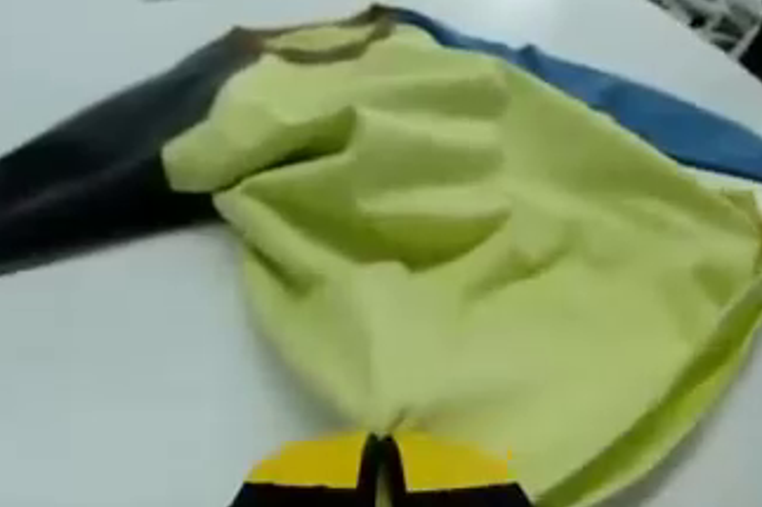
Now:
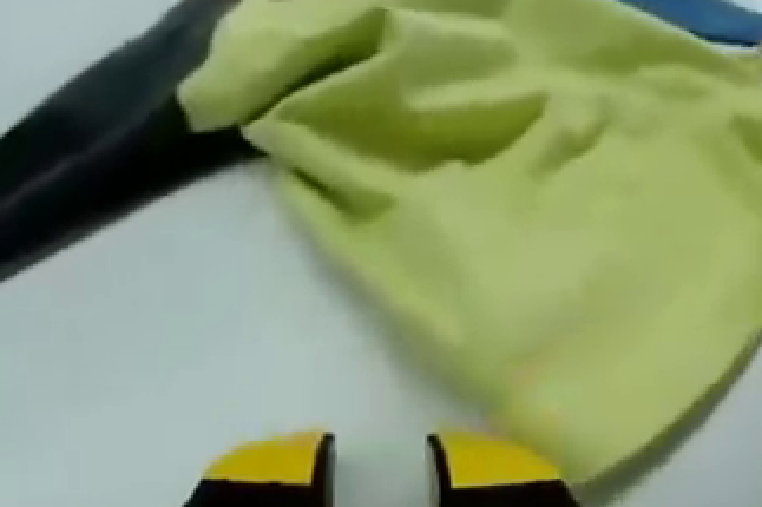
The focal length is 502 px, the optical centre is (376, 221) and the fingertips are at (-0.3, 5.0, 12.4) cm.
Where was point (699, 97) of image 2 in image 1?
[674, 237]
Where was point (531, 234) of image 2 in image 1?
[454, 349]
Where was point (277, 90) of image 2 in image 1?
[251, 167]
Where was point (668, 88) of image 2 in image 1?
[645, 222]
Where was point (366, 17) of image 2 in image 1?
[340, 115]
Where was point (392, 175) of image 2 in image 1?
[339, 263]
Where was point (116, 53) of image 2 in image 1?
[133, 89]
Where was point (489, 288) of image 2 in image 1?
[394, 395]
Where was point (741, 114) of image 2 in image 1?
[713, 262]
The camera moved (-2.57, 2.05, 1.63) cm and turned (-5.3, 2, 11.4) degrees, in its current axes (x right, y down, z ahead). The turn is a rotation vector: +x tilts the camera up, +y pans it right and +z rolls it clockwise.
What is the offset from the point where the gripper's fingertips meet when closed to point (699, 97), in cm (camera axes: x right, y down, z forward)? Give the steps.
In image 1: (674, 237)
Lens distortion: too large to triangulate
Depth by eye ≈ 23.0 cm
Right of the camera ≈ 17.9 cm
Down from the camera ≈ -6.8 cm
From the fingertips = (right, down, depth) - fingertips = (17.9, -6.8, 23.0) - (-0.3, 5.0, 12.4) = (18.2, -11.8, 10.6) cm
Is that point where the fingertips would close? no
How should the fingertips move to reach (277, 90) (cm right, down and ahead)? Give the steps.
In image 1: (251, 167)
Lens distortion: small
With the camera's turn undone = (251, 167) rotated by (5.3, -2, -11.4) degrees = (218, 147)
Shift in x = 218 - 277 = -59 px
Pixels from centre = 218 - 376 = -158 px
Depth = (focal length · move right - pixels from centre · move ahead) / shift = (502 · (-2.57) - (-158) · 1.63) / (-59) = (-1290.14 - (-257.54)) / (-59) = -1032.6 / (-59) = 17.5 cm
Right of the camera ≈ -3.6 cm
Down from the camera ≈ -4.7 cm
From the fingertips = (right, down, depth) - fingertips = (-3.6, -4.7, 17.5) - (-0.3, 5.0, 12.4) = (-3.3, -9.7, 5.1) cm
Is that point where the fingertips would close? no
